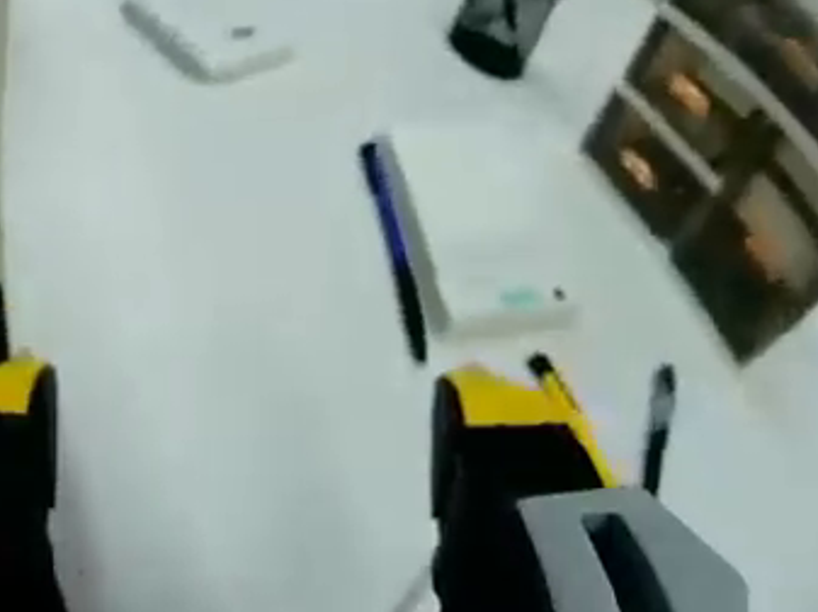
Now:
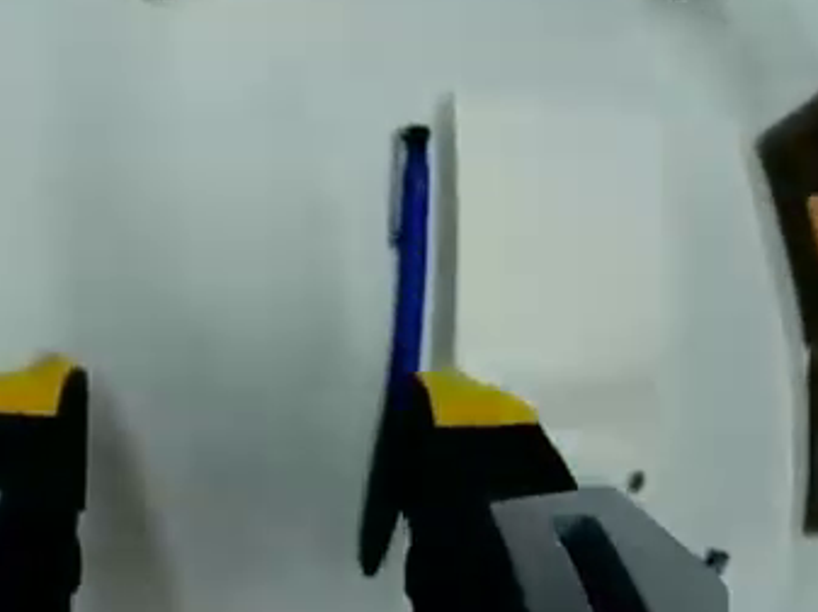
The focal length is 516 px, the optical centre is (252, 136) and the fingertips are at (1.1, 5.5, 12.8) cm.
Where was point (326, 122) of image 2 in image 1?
[318, 149]
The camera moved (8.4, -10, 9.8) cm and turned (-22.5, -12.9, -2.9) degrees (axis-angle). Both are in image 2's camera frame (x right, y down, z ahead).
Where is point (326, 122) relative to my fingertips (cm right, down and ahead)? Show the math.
Match in image 1: (318, 149)
Lens distortion: small
Without the rotation = (318, 149) rotated by (22.5, 12.9, 2.9) degrees = (458, -62)
Parallax in y = -62 - 122 = -184 px
Pixels from centre = -62 - 136 = -198 px
Depth = (focal length * move down - pixels from centre * move ahead) / parallax = (516 * (-10) - (-198) * 9.8) / (-184) = (-5160 - (-1940.4)) / (-184) = -3219.6 / (-184) = 17.5 cm
Right of the camera = (x - centre x) * depth / focal length = (326 - 252) * 17.5 / 516 = 2.5 cm
Down from the camera = (y - centre y) * depth / focal length = (122 - 136) * 17.5 / 516 = -0.5 cm
Offset = (right, down, depth) - fingertips = (2.5, -0.5, 17.5) - (1.1, 5.5, 12.8) = (1.4, -6.0, 4.7) cm
Between the fingers? no
